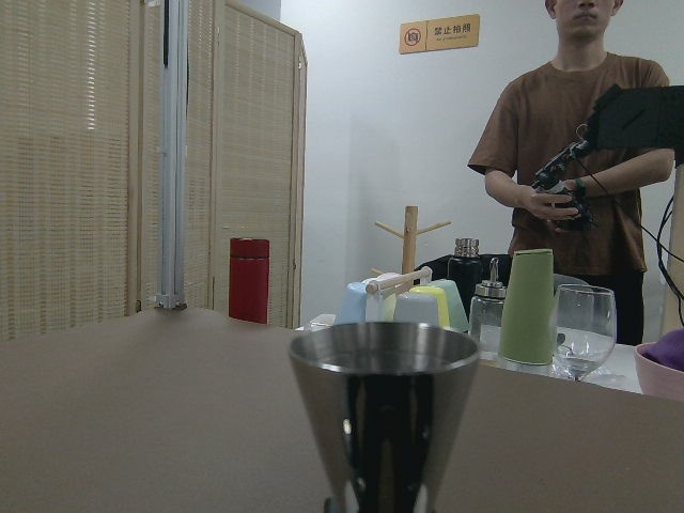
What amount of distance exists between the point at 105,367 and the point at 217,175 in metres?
1.177

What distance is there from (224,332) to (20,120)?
0.744 meters

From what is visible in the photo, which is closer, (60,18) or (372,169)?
(60,18)

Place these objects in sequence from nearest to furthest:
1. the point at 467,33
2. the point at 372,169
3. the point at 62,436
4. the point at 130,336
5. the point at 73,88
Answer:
1. the point at 62,436
2. the point at 130,336
3. the point at 73,88
4. the point at 467,33
5. the point at 372,169

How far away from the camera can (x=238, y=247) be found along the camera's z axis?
772 mm

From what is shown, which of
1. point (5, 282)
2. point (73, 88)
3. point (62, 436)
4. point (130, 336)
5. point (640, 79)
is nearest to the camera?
point (62, 436)

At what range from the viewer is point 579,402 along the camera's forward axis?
1.567 feet

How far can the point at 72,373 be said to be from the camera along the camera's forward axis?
0.498m

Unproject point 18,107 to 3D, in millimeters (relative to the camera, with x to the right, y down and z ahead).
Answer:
(-679, -319, 1035)

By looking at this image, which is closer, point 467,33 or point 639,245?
point 639,245

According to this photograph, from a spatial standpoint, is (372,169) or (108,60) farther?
(372,169)

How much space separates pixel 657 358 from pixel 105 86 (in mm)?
1236

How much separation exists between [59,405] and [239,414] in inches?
6.07

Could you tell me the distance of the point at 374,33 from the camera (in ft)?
8.628

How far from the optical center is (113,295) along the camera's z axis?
4.035ft

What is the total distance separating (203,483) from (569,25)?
1521 mm

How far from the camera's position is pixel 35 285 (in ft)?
3.577

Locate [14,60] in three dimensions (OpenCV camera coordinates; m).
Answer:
(-0.679, -0.412, 1.021)

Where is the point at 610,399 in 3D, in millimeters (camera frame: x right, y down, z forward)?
(263, 137, 487)

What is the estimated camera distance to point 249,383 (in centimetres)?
49.5

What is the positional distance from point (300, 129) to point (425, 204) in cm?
87.1

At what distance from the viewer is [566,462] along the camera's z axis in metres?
0.361

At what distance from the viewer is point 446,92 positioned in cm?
248.2
